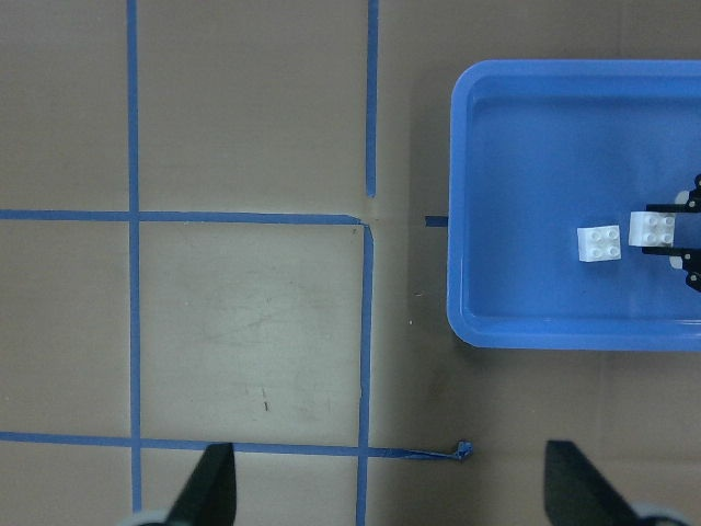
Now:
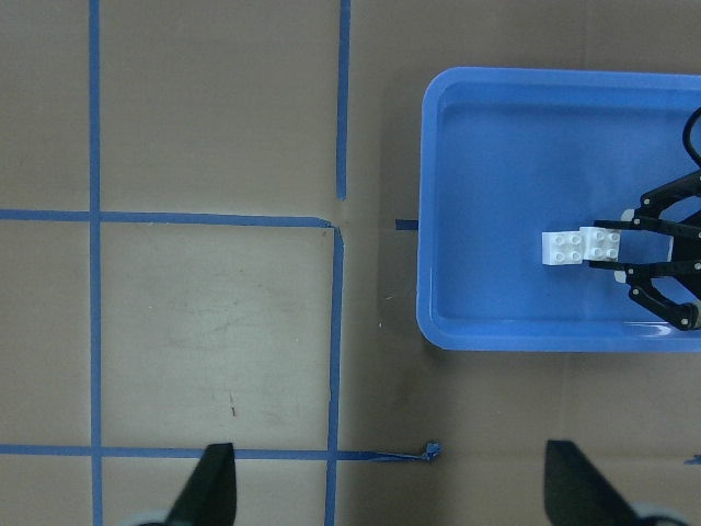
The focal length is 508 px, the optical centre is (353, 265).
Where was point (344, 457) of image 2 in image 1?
[375, 454]
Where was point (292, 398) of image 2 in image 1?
[324, 394]
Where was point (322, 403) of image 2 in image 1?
[353, 400]
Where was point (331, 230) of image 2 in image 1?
[361, 227]
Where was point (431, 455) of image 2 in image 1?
[462, 454]
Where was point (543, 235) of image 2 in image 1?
[579, 231]
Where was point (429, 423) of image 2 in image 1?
[462, 422]
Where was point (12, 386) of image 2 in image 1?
[58, 379]
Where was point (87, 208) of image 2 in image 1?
[126, 208]
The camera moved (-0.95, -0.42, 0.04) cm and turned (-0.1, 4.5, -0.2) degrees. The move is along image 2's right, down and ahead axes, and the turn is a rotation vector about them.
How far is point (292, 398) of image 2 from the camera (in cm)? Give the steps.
Match in image 1: (324, 394)
Lens distortion: small
Without the rotation = (324, 394) rotated by (0.1, -4.5, 0.2) degrees = (283, 394)
Disparity in x = 283 − 292 = -9 px, too small to triangulate
Depth ≈ 52.1 cm
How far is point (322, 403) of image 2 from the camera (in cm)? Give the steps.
Match in image 1: (353, 400)
Lens distortion: small
Without the rotation = (353, 400) rotated by (0.1, -4.5, 0.2) degrees = (313, 399)
Disparity in x = 313 − 322 = -9 px, too small to triangulate
Depth ≈ 52.2 cm
